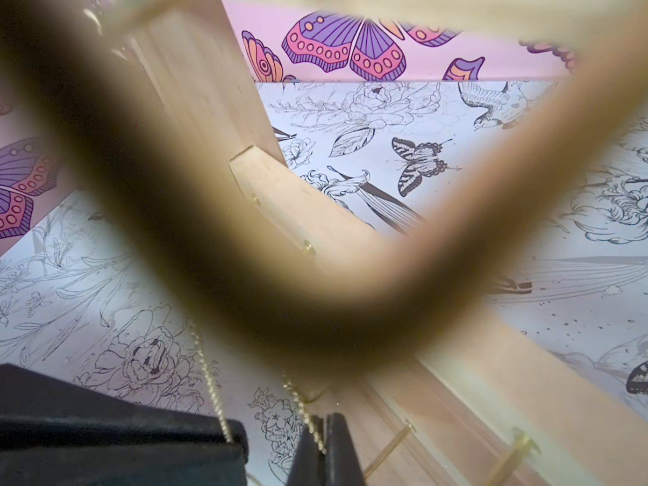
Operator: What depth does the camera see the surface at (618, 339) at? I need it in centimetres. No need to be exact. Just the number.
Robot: 24
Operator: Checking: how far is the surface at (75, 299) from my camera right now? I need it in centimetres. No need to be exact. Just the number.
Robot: 42
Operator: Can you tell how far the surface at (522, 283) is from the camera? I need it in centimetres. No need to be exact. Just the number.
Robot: 28
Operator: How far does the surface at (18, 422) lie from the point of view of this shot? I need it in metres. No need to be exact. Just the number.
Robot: 0.10
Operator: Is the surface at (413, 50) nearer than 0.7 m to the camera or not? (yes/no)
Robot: yes
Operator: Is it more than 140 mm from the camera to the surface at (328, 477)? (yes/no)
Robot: no
